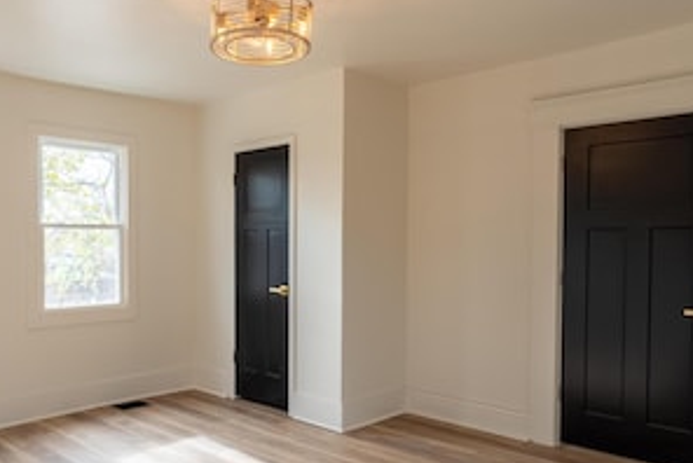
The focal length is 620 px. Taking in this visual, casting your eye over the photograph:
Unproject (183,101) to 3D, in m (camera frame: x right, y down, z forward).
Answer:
(-1.45, -1.14, 5.26)

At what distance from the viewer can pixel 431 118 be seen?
502cm

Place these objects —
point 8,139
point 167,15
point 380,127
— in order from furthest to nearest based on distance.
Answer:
1. point 380,127
2. point 8,139
3. point 167,15

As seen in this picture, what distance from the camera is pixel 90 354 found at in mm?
4546

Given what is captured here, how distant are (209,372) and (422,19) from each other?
3359 millimetres

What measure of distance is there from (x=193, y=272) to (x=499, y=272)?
2521mm

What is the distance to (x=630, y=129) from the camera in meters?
4.31

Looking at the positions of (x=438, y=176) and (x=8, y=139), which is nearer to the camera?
(x=8, y=139)

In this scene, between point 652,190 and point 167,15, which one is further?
point 652,190

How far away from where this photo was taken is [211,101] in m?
5.31

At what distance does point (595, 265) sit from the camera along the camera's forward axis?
4414mm

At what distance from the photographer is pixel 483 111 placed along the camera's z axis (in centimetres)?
480

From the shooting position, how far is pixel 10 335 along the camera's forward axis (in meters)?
4.00

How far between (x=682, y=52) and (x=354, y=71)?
185cm

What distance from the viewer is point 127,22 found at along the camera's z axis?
10.6 feet

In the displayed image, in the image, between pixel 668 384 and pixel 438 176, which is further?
pixel 438 176

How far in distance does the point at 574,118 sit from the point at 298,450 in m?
2.77

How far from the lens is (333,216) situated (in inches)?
178

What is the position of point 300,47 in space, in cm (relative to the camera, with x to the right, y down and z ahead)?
(-24, -84, 290)

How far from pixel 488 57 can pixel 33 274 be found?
3.50 metres

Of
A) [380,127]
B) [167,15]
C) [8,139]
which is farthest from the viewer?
[380,127]

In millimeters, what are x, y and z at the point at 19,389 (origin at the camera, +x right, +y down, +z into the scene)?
(-2392, 1166, 4046)

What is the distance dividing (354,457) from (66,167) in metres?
3.02
